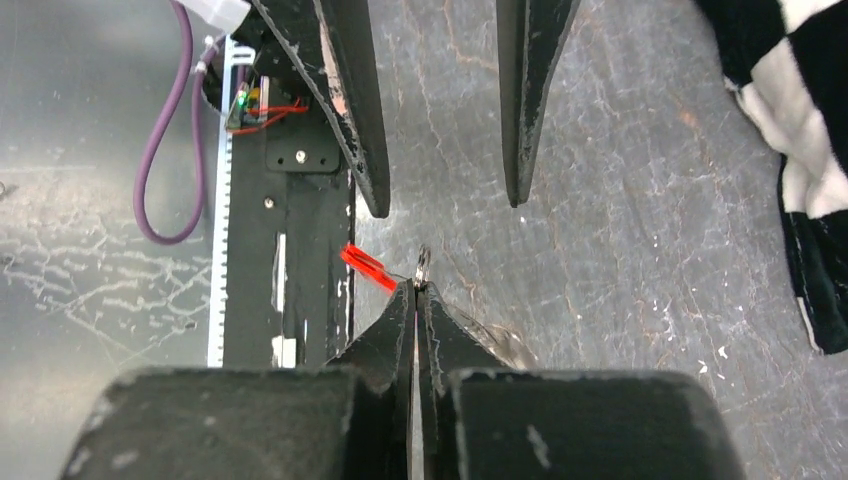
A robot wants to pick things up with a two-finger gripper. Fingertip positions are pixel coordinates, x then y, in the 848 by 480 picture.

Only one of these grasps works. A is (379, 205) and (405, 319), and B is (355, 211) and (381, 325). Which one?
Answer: B

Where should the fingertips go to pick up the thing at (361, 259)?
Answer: [[354, 289], [385, 243]]

